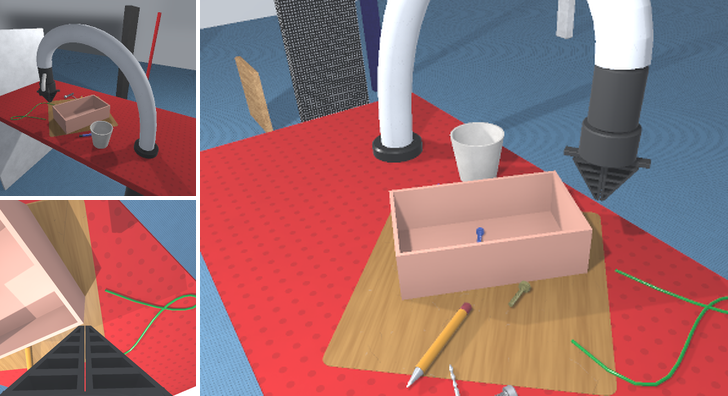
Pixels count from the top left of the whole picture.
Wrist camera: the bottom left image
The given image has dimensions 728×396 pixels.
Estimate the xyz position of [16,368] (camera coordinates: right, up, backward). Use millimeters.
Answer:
(-214, -186, -283)

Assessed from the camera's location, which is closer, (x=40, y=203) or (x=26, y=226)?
(x=26, y=226)

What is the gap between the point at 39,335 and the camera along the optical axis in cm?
15.2

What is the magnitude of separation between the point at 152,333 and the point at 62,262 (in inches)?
8.77

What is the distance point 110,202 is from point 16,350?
0.23 metres

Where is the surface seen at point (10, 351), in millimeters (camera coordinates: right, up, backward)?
(-125, -76, -152)

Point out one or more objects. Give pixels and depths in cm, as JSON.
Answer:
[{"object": "marker", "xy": [28, 357], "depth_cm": 24.8}, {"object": "bin", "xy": [13, 282], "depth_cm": 17.1}]

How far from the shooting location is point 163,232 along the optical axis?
0.83 metres

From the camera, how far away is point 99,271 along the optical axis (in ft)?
0.58

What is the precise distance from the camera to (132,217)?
5.84 inches

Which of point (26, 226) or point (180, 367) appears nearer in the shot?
point (26, 226)

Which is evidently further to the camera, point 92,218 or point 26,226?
point 92,218

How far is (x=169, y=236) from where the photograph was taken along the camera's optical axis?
844 mm

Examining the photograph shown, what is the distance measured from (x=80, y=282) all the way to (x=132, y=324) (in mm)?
133

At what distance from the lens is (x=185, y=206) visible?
0.77 metres

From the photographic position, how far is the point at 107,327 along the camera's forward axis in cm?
23.5

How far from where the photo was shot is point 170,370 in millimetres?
319

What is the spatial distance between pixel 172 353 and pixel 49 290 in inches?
12.13
